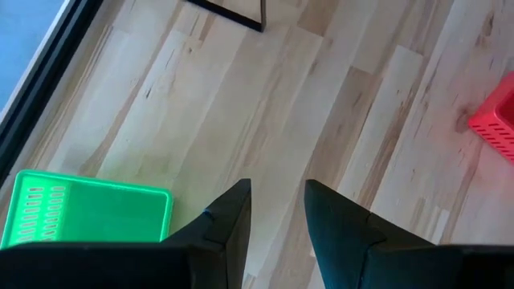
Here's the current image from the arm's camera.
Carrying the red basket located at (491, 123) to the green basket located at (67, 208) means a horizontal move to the left in the frame.
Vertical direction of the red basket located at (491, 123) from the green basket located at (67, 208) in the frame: up
